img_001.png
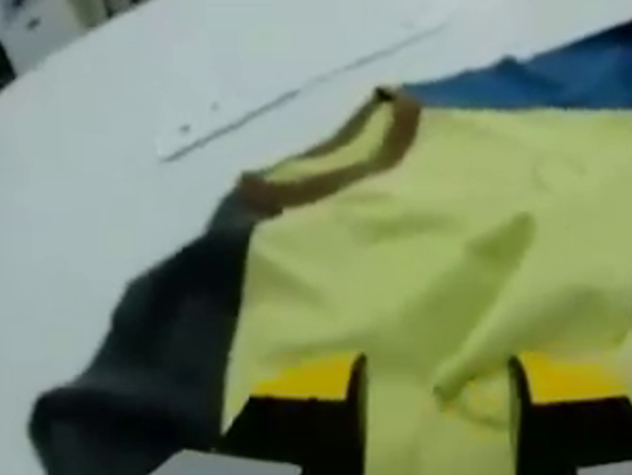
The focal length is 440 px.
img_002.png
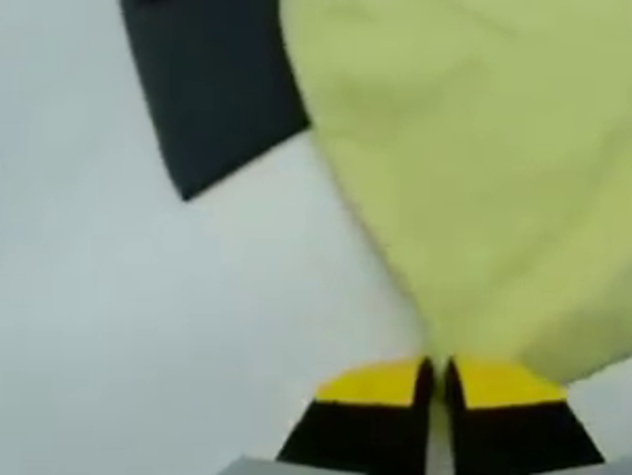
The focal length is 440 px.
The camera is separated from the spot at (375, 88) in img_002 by 15.7 cm.
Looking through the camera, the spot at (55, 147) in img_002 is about 18.1 cm away.
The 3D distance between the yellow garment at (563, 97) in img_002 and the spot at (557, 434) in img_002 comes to 13.0 cm.
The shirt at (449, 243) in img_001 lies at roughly 21.4 cm from the camera.
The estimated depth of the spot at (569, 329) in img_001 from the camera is 16.0 cm.
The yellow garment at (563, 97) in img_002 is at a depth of 14.5 cm.
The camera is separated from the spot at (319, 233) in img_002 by 15.0 cm.
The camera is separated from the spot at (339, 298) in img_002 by 14.2 cm.
